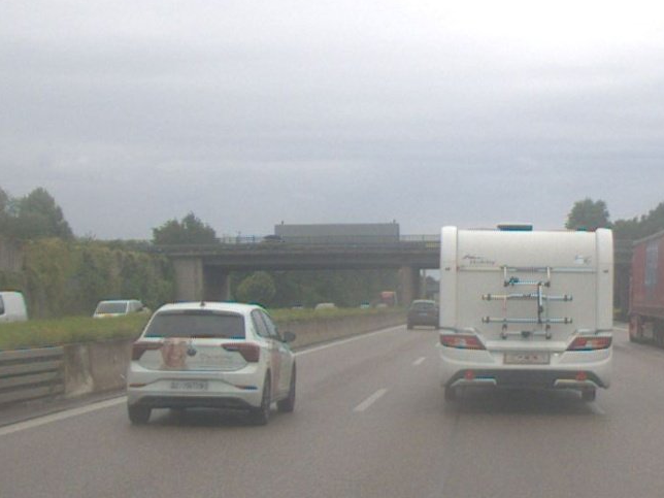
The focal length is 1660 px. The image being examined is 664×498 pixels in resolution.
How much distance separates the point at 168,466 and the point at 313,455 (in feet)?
6.48

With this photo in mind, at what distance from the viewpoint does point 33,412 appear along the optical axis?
2326 centimetres

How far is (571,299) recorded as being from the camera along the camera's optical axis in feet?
71.1

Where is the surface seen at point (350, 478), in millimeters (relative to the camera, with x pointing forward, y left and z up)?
(14425, -155, -1893)

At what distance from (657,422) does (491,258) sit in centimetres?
304

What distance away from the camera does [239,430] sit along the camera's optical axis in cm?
1911

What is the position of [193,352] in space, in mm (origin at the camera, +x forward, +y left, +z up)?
(18778, 1529, -1089)

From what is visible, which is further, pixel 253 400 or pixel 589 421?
pixel 589 421

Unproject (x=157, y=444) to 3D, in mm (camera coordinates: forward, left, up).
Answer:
(18172, 1861, -2013)

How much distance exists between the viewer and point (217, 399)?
61.3 feet

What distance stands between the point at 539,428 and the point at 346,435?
2.70 meters

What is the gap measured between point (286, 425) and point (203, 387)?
104 inches

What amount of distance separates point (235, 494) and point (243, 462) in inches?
105

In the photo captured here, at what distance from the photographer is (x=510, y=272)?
21998mm

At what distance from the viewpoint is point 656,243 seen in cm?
6106

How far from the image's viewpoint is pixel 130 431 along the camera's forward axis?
64.4 feet

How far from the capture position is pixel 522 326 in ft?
72.2

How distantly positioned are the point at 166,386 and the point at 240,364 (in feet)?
2.84

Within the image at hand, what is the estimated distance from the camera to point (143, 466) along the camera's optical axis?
15.6m
